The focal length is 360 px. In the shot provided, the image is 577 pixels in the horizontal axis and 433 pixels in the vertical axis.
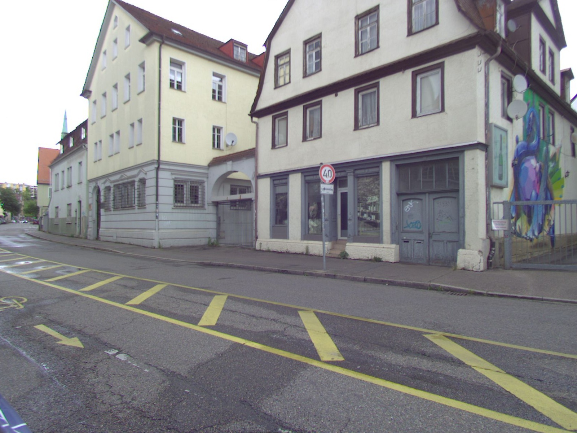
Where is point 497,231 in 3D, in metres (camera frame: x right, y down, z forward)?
(6.42, 0.45, 11.36)

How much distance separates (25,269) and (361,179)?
1173 cm

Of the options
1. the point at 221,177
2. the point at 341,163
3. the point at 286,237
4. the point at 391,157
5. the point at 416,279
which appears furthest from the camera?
the point at 221,177

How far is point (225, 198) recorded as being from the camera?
1965cm

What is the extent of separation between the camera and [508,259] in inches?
467

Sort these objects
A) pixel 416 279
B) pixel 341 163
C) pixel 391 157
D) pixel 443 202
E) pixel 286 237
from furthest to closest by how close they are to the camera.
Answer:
pixel 286 237 > pixel 341 163 > pixel 391 157 > pixel 443 202 > pixel 416 279

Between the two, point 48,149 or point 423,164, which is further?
point 48,149

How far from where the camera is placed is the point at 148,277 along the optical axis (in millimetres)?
9588

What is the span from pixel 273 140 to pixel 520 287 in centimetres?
1150

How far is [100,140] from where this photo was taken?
24767mm

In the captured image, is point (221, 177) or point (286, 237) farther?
point (221, 177)

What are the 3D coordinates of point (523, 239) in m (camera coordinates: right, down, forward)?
(8.25, 0.77, 12.97)

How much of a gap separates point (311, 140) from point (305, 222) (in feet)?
11.2

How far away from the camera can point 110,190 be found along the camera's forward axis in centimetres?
2412

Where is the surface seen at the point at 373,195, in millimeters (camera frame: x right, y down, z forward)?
(3100, -760, 13382)

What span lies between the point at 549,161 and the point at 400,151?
26.2ft

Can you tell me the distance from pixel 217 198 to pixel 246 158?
327cm

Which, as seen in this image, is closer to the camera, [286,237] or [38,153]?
[286,237]

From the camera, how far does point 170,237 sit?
19.1 m

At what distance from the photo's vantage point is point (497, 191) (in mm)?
11631

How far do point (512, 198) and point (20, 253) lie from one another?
2109 centimetres

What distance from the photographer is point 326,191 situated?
13.3 m

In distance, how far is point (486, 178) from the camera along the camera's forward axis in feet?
36.2
